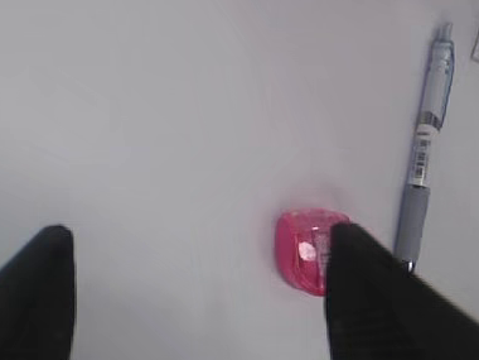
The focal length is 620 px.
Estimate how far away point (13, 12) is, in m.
0.285
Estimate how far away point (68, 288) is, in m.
0.112
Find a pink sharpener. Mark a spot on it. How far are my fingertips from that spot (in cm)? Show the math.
Where the fingertips would meet: pixel (202, 269), depth: about 12.0 cm
Pink sharpener: pixel (304, 230), depth: about 30.2 cm
Ahead = object depth - fingertip depth = 30.2 - 12.0 = 18.2 cm
Right of the fingertips: about 5.3 cm
Down from the fingertips: about 2.9 cm
Total distance = sqrt(ahead^2 + right^2 + down^2) = sqrt(18.2^2 + 5.3^2 + 2.9^2) = 19.2 cm
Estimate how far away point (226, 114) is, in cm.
31.2
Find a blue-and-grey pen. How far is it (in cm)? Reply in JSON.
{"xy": [440, 60], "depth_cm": 34.5}
